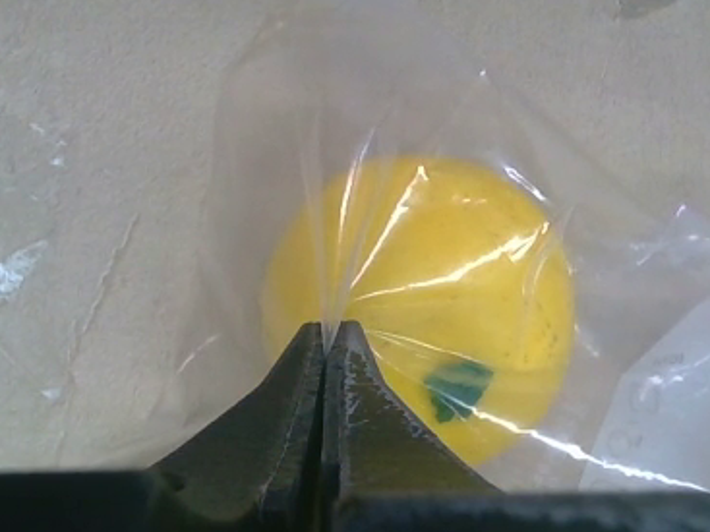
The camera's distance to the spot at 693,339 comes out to 272 millimetres.
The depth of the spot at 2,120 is 210 millimetres.
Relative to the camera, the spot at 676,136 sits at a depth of 276 millimetres.
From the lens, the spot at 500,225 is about 179 millimetres away.
